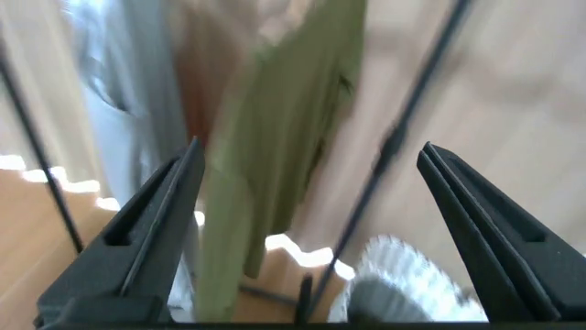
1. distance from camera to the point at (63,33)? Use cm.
75.7 cm, roughly.
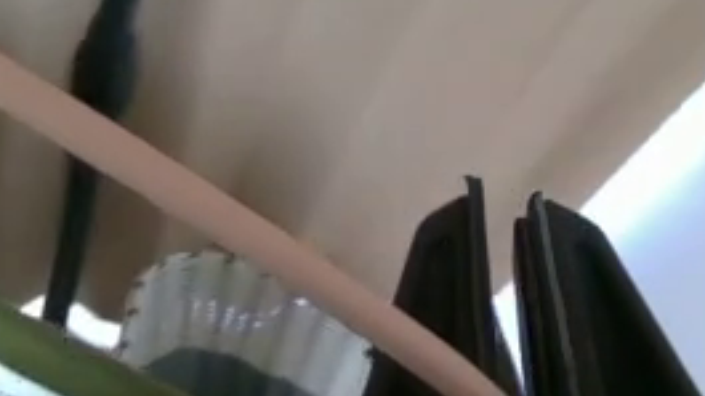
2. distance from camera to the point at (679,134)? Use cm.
98.3 cm, roughly.
